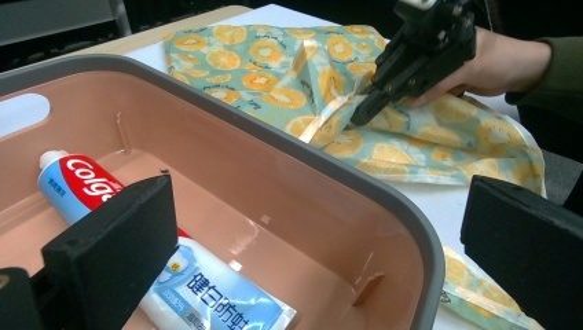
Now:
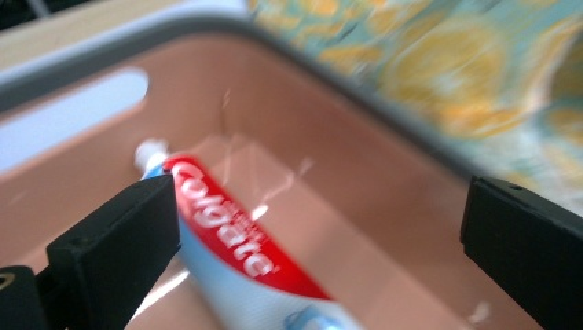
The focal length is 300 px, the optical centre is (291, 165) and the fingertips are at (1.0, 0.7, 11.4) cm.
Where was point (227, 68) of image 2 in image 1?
[116, 95]
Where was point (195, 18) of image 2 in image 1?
[90, 59]
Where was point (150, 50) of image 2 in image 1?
[49, 82]
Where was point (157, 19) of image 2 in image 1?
[55, 62]
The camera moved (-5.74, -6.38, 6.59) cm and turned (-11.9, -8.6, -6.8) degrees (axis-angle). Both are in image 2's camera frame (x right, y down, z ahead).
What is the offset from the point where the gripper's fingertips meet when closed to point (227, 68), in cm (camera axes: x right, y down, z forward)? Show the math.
In image 1: (116, 95)
Lens distortion: small
With the camera's turn undone = (116, 95) rotated by (11.9, 8.6, 6.8) degrees = (174, 14)
Shift in y = 14 - 68 = -54 px
Pixels from centre = 14 - 165 = -151 px
Depth = (focal length * move down - pixels from centre * move ahead) / shift = (300 * (-6.38) - (-151) * 6.59) / (-54) = (-1914 - (-995.09)) / (-54) = -918.91 / (-54) = 17.0 cm
Right of the camera = (x - centre x) * depth / focal length = (227 - 291) * 17.0 / 300 = -3.6 cm
Down from the camera = (y - centre y) * depth / focal length = (68 - 165) * 17.0 / 300 = -5.5 cm
Offset = (right, down, depth) - fingertips = (-3.6, -5.5, 17.0) - (1.0, 0.7, 11.4) = (-4.6, -6.2, 5.6) cm
Between the fingers? no
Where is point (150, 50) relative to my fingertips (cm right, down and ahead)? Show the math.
In image 1: (49, 82)
Lens distortion: small
With the camera's turn undone = (49, 82) rotated by (11.9, 8.6, 6.8) degrees = (113, -4)
Shift in y = -4 - 50 = -54 px
Pixels from centre = -4 - 165 = -169 px
Depth = (focal length * move down - pixels from centre * move ahead) / shift = (300 * (-6.38) - (-169) * 6.59) / (-54) = (-1914 - (-1113.71)) / (-54) = -800.29 / (-54) = 14.8 cm
Right of the camera = (x - centre x) * depth / focal length = (150 - 291) * 14.8 / 300 = -7.0 cm
Down from the camera = (y - centre y) * depth / focal length = (50 - 165) * 14.8 / 300 = -5.7 cm
Offset = (right, down, depth) - fingertips = (-7.0, -5.7, 14.8) - (1.0, 0.7, 11.4) = (-8.0, -6.4, 3.4) cm
Between the fingers? no
